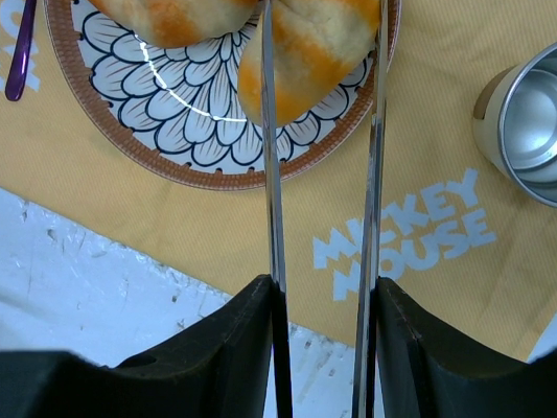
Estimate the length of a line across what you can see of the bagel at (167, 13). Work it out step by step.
Physical span ≈ 8.7 cm
Edges: (102, 13), (253, 13)
Apparent span = 253 − 102 = 151 px
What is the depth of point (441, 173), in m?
0.271
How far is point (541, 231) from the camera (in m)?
0.275
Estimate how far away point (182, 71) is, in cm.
26.5
